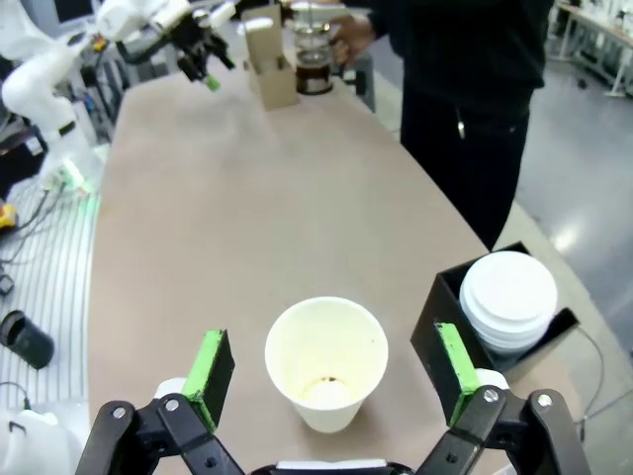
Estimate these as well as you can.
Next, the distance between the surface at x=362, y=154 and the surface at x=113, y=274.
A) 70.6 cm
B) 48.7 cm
B
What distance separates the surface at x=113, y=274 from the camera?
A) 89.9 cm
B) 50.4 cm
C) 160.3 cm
B
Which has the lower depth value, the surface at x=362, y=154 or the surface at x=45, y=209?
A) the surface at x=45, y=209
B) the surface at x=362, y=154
B
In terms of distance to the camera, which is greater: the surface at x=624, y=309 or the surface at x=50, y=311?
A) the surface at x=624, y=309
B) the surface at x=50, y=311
A
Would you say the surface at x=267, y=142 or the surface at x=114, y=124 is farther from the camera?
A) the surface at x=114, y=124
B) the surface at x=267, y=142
A
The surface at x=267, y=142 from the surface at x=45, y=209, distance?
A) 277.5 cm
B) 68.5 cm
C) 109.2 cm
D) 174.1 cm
B
